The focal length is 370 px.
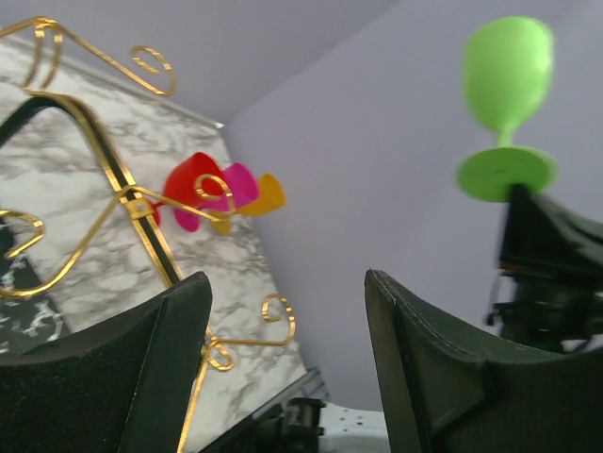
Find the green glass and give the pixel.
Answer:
[507,104]

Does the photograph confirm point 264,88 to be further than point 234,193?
Yes

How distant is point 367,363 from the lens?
89.8 cm

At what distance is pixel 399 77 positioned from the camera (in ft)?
2.881

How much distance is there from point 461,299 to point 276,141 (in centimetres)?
62.4

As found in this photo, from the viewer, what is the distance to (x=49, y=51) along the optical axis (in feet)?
2.161

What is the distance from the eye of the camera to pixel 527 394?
0.048m

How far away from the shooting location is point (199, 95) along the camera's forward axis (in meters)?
0.949

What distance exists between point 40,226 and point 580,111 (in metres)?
0.946

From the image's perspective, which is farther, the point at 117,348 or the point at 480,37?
the point at 480,37

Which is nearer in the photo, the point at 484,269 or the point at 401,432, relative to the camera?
the point at 401,432

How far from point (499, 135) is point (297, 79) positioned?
771 mm

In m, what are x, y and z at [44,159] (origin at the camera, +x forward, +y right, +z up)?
(0.559, -0.398, 0.109)

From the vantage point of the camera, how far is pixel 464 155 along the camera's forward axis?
806 millimetres

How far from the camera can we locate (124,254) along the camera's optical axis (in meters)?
0.614

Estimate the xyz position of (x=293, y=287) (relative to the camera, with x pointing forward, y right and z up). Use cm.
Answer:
(99.3, -3.1, -15.0)

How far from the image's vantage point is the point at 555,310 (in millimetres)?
390

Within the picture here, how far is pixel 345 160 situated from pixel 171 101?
1.514 ft
